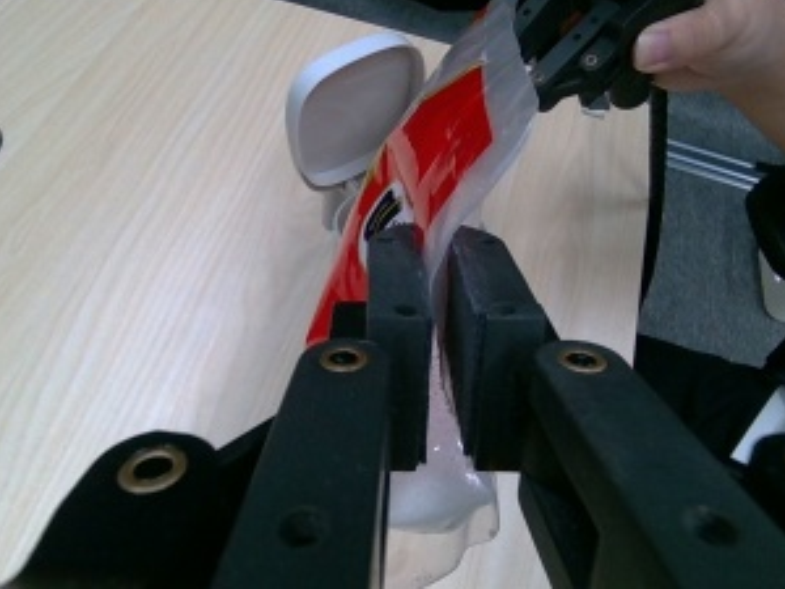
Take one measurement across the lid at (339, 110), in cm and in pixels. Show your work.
Actual size ~ 7.9 cm
Opposite edges: (298, 171), (391, 35)
Size in the image = sqrt((391 - 298)**2 + (171 - 35)**2) = 165 px
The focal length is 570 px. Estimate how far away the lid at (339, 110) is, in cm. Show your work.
Depth = focal length * actual size / size in the image = 570 * 7.9 / 165 = 27.3 cm
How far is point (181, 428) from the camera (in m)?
0.34
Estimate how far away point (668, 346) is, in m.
0.49
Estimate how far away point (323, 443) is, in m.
0.06
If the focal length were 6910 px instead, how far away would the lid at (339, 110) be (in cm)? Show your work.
Depth = focal length * actual size / size in the image = 6910 * 7.9 / 165 = 330.8 cm
